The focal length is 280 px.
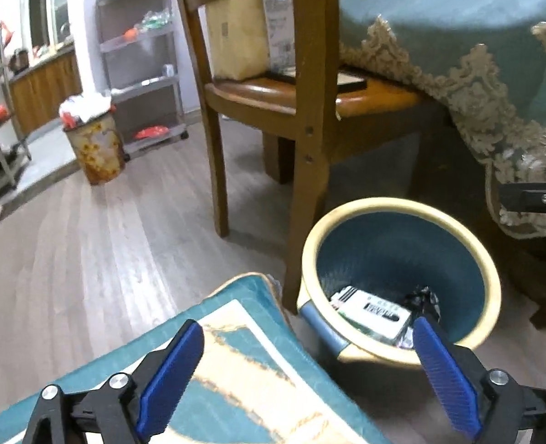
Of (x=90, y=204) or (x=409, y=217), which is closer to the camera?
(x=409, y=217)

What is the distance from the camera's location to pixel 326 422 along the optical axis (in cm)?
20.6

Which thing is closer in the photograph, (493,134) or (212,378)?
(212,378)

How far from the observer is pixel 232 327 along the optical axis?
29.2 cm

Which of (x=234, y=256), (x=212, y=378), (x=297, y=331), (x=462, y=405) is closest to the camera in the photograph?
(x=462, y=405)

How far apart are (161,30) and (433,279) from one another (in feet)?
4.24

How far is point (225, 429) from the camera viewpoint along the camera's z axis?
210 mm

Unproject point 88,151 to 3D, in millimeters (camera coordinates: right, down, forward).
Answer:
(-760, -296, 945)

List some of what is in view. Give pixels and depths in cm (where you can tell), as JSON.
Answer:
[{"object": "lace-edged teal cloth", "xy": [468, 12]}, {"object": "full patterned can", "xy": [95, 147], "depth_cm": 95.1}, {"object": "teal rug", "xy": [240, 400], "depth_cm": 23.2}]

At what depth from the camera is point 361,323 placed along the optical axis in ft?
1.35

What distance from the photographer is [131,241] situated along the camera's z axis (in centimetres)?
76.9

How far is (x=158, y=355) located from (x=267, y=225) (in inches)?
27.09

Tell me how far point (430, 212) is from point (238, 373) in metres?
0.34

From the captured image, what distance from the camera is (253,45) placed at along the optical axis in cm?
38.4

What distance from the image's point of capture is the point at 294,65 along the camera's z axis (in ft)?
1.45

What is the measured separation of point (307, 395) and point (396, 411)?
0.945ft

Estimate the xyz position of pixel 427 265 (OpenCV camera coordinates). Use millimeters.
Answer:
(255, 69, 409)

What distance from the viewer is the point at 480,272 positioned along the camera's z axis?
0.30m
